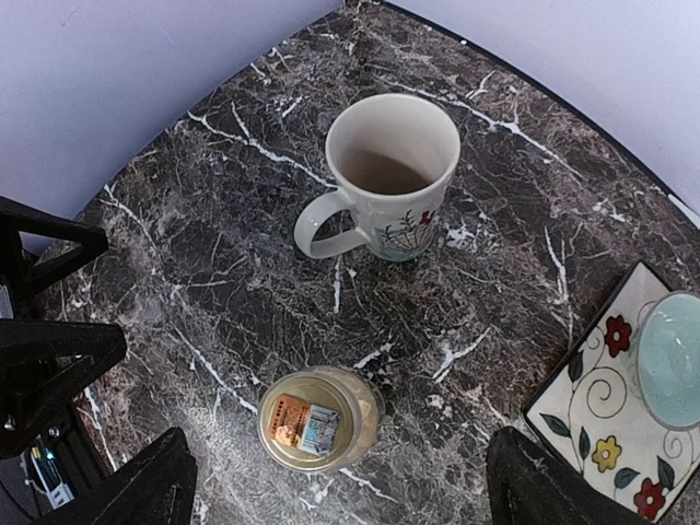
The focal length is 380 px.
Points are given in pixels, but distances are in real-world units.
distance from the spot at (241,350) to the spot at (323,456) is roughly twenty-four centimetres
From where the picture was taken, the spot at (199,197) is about forty-two centimetres away.
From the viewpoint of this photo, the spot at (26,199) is forty centimetres away.
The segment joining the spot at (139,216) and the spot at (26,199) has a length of twenty centimetres.
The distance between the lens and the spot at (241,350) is thirty-five centimetres.
